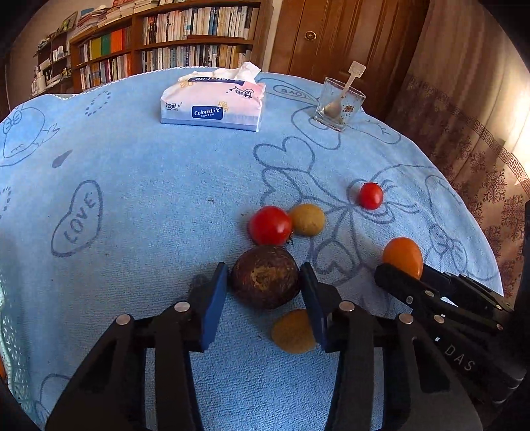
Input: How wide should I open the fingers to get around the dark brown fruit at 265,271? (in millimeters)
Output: My estimate is 39 millimetres.
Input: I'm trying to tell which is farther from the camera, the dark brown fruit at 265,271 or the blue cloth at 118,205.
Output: That would be the blue cloth.
